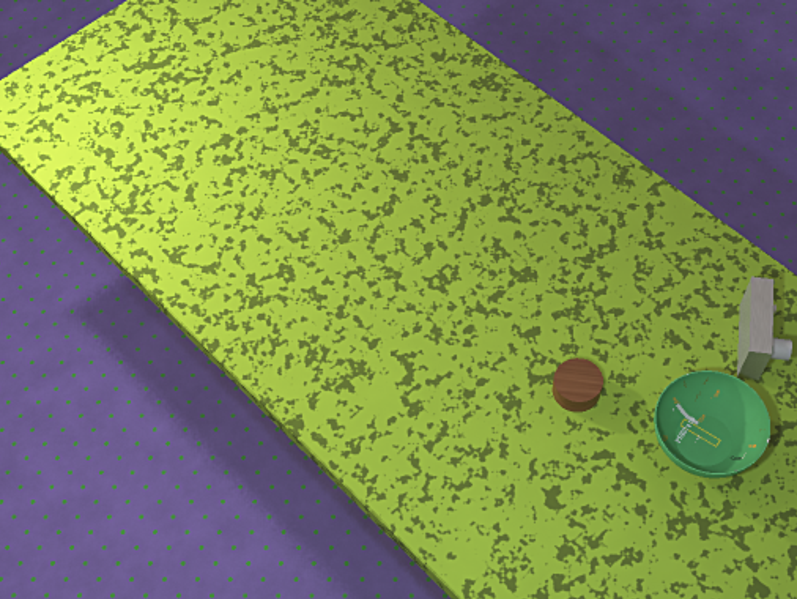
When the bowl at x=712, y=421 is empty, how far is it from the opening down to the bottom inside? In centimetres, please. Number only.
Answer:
4.3
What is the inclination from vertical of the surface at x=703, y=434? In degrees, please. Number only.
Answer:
90
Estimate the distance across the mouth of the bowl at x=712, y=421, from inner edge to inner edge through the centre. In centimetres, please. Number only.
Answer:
10.6
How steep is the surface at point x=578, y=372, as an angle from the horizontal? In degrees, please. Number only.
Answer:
0
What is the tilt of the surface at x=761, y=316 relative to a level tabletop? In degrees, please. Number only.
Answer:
0
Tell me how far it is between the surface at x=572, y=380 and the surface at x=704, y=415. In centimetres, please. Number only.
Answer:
13.6
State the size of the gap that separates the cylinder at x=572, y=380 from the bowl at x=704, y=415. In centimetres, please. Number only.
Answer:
5.8
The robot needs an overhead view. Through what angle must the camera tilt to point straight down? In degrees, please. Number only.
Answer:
32
